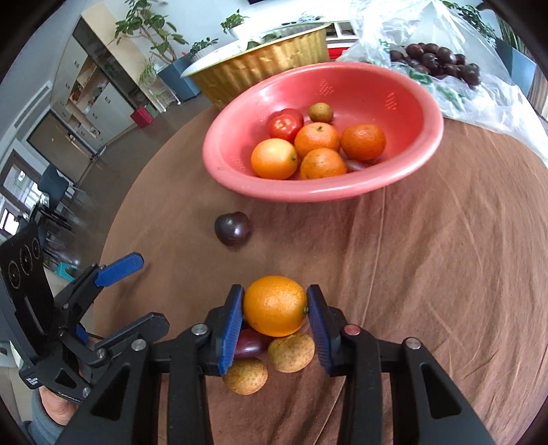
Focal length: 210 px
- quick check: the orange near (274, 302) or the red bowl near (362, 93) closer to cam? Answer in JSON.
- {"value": "orange"}
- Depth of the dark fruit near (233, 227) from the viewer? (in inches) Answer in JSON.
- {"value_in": 6.2}
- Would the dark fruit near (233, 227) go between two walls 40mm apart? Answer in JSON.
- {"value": true}
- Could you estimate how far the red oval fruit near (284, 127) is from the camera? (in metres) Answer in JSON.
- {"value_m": 0.169}
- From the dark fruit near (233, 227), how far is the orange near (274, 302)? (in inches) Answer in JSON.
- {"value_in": 3.0}
